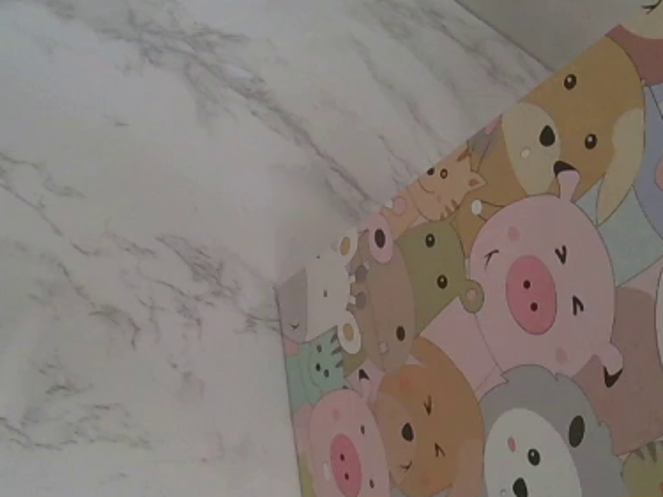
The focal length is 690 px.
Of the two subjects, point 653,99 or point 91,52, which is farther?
point 91,52

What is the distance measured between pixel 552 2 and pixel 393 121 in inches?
9.01

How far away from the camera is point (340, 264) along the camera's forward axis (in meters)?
0.327

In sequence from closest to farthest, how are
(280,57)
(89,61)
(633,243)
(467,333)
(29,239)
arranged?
(633,243) < (467,333) < (29,239) < (89,61) < (280,57)

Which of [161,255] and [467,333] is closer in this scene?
[467,333]

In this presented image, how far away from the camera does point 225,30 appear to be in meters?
0.435

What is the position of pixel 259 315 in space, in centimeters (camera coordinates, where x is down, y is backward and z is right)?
(3.6, -36.0, -3.8)

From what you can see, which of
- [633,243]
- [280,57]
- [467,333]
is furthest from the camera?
[280,57]

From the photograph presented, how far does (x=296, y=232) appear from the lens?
1.303 feet

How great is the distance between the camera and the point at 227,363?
0.338 meters

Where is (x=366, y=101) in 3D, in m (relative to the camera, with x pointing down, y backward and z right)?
(-0.098, -0.479, 0.023)

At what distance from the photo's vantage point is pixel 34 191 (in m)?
0.320

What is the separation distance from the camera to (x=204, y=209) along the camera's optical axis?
369 mm

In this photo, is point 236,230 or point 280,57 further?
point 280,57

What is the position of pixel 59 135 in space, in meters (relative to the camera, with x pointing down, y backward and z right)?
(-0.056, -0.340, -0.136)

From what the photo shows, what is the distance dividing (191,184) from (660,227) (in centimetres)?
24.1

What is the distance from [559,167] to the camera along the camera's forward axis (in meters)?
0.230

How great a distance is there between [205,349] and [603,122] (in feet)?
0.670

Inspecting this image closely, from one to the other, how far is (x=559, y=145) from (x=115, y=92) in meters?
0.239

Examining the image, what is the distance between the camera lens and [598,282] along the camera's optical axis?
0.702ft

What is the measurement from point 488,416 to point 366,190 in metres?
0.224

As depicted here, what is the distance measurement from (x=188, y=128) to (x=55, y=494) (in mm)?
208

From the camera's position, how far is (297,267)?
38.7 cm
